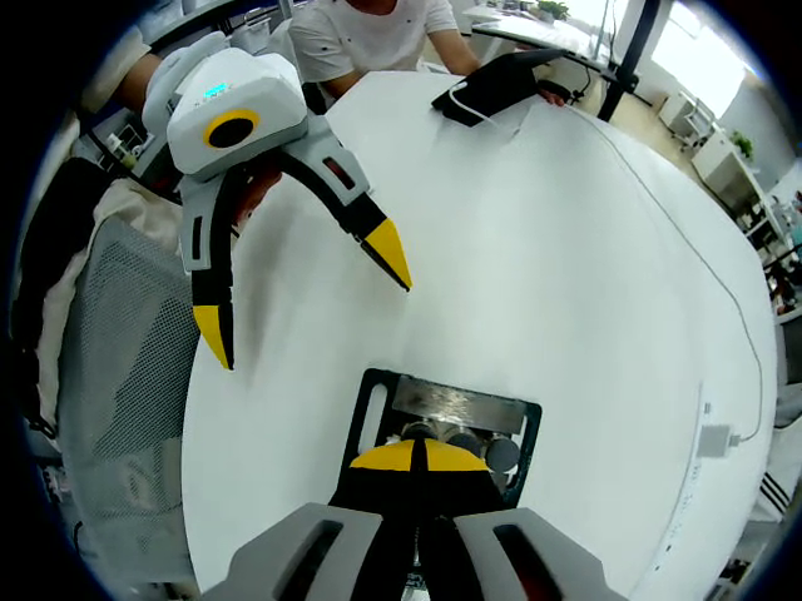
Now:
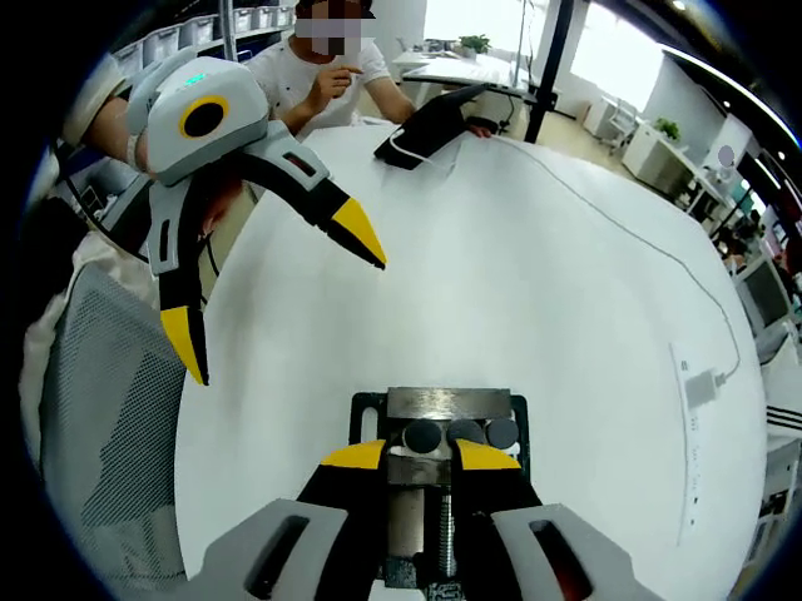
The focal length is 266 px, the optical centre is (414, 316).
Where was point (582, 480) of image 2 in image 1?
[569, 502]
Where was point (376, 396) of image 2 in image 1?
[389, 374]
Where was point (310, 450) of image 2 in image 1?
[314, 417]
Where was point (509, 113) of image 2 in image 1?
[585, 84]
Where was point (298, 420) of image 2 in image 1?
[308, 385]
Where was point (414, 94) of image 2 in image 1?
[484, 47]
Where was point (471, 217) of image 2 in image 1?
[529, 192]
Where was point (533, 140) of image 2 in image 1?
[606, 118]
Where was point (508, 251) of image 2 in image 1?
[562, 239]
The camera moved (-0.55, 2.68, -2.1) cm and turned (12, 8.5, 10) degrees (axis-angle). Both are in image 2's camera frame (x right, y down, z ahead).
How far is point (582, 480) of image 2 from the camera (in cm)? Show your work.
Match in image 1: (569, 502)
Lens distortion: too large to triangulate
Depth by eye ≈ 16.7 cm
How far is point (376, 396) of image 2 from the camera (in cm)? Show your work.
Match in image 1: (389, 374)
Lens distortion: small
With the camera's turn undone = (389, 374) rotated by (-12, -8.5, -10) degrees = (362, 446)
Disparity in y = 446 − 396 = 50 px
Pixels from centre = 446 − 316 = 130 px
Depth = (focal length × move down − pixels from centre × move ahead) ÷ disparity = (266 × 2.68 − 130 × (-2.1)) ÷ 50 = (712.88 − (-273)) ÷ 50 = 985.88 ÷ 50 = 19.7 cm
